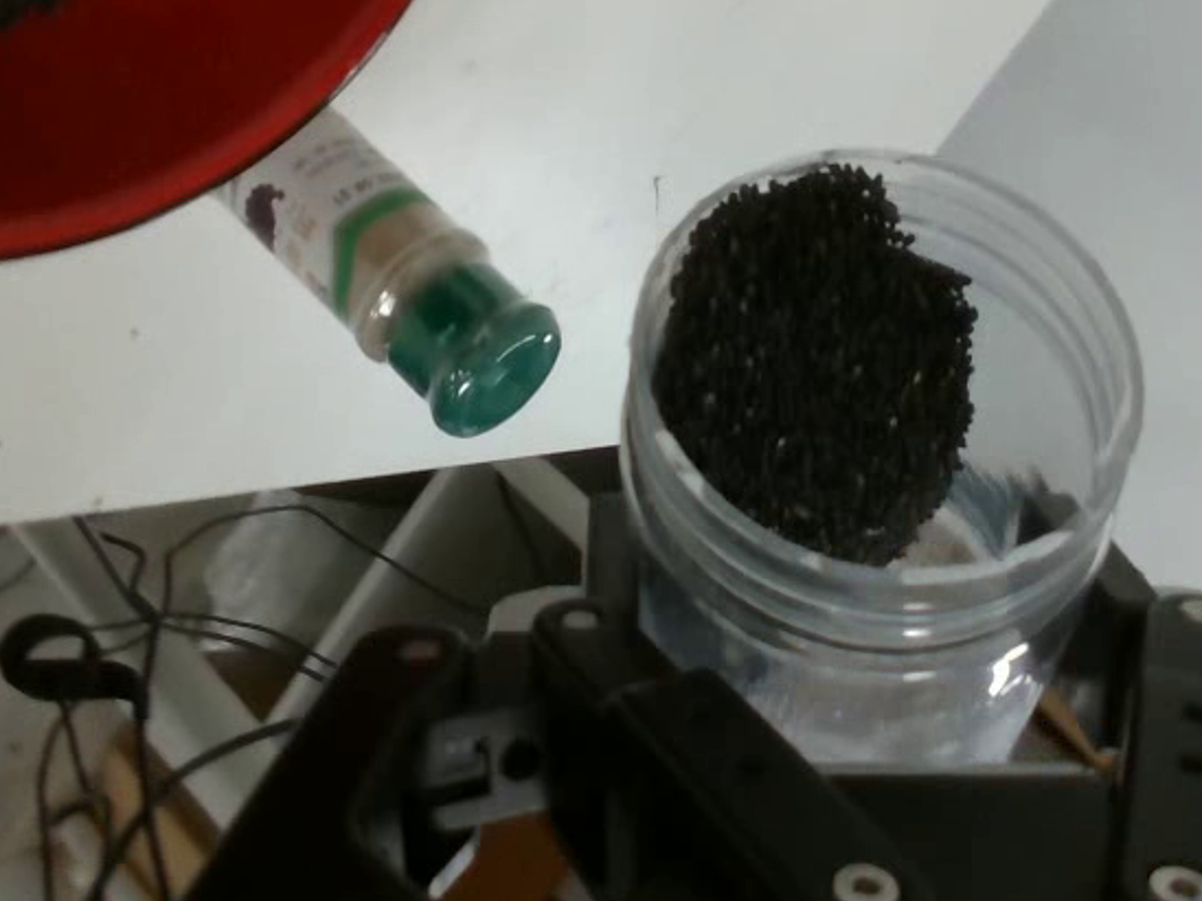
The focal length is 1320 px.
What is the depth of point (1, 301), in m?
0.318
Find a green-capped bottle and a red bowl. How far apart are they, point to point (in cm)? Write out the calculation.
Green-capped bottle: at (413, 283), depth ≈ 29.4 cm
Red bowl: at (183, 95), depth ≈ 25.1 cm
Offset in the image plane ≈ 4.8 cm
Depth offset = 29.4 - 25.1 = 4.3 cm
Distance = √(offset in the image plane² + depth offset²) = √(4.8² + 4.3²) = 6.4 cm
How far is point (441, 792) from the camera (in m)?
0.136
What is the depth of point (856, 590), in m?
0.143
